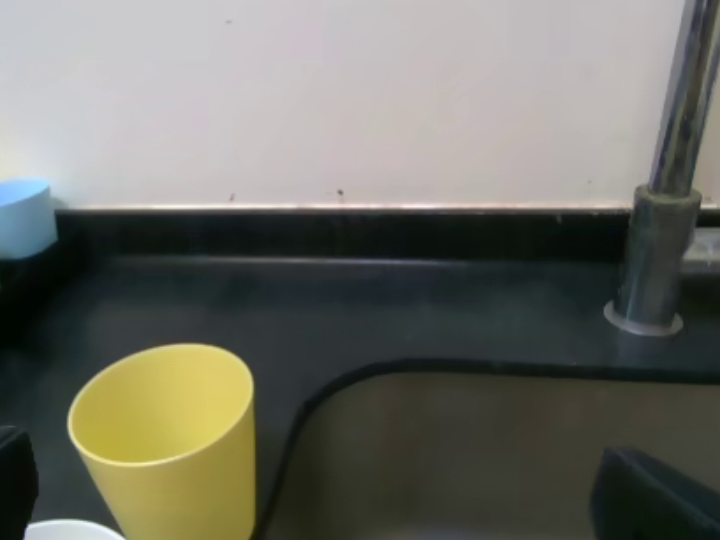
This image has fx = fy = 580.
Q: How far is the chrome faucet at (675, 143) from me, looking through this camera?
A: 35.7 centimeters
Q: How much distance separates the camera from the point at (483, 533)?
A: 27.6 centimeters
Q: What depth does the camera see the point at (683, 359) at?
A: 37.1 centimeters
Q: How far does the camera sit from the point at (402, 146)?
A: 49.5 centimeters
